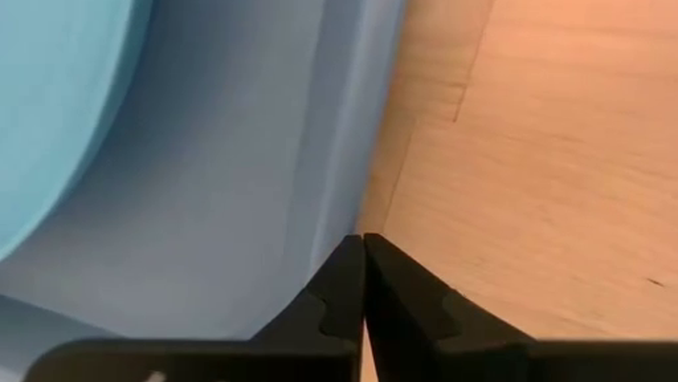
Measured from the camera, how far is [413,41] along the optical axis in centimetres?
11.4

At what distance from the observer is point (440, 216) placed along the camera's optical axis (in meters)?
0.126

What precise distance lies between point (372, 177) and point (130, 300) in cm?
9.7

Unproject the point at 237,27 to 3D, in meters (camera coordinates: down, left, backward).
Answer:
(-0.046, 0.028, -0.116)

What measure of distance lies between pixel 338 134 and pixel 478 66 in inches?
1.61

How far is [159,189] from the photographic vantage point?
0.135 m

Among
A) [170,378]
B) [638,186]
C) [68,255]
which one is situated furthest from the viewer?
[68,255]

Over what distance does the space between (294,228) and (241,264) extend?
0.023 m

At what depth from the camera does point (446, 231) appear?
0.417 feet

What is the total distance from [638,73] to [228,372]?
0.391 ft

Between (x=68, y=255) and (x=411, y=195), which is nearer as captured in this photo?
(x=411, y=195)

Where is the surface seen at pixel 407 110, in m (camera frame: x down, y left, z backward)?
(-0.022, -0.019, -0.120)

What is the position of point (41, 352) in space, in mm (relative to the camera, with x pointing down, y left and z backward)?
(58, 107, -149)

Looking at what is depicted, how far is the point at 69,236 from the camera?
0.146 m

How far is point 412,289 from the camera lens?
75 mm

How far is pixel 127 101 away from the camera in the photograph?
128mm

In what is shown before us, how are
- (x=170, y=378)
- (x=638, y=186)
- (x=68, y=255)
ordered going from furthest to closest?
1. (x=68, y=255)
2. (x=638, y=186)
3. (x=170, y=378)

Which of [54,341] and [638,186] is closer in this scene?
[638,186]

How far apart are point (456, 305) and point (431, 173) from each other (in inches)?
2.33

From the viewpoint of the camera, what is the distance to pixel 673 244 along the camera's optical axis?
0.390ft

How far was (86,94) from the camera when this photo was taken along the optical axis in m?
0.122

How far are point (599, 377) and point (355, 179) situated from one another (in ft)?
0.273

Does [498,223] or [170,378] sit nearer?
[170,378]
